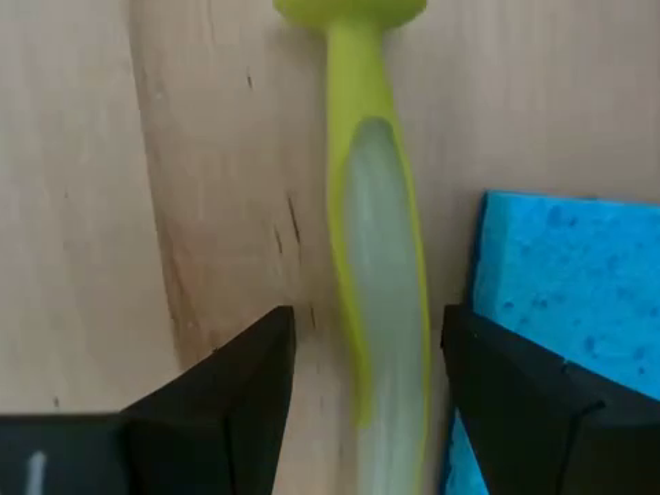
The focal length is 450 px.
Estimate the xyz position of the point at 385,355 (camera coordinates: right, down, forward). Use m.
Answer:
(0.011, 0.022, 0.092)

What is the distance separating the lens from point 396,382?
94mm

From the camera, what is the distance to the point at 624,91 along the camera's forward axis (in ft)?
0.36

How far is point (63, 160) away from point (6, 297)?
0.111 feet

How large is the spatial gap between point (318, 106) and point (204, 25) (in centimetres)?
2.9

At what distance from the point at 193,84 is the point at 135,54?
1.3 centimetres

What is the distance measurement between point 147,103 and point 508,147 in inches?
3.33

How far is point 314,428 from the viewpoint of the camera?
0.377 feet

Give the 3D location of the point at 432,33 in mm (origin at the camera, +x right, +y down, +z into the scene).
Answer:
(23, -49, 102)

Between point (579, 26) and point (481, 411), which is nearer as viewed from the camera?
point (481, 411)

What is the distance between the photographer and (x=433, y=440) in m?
0.12

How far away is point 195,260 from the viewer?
4.07 inches

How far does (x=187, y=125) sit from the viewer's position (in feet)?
0.32

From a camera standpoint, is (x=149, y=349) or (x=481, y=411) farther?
(x=149, y=349)

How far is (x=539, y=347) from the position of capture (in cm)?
8.1

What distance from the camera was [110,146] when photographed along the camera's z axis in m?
0.10

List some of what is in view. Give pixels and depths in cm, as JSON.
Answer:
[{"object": "flat blue sponge", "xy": [602, 303], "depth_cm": 10.4}]
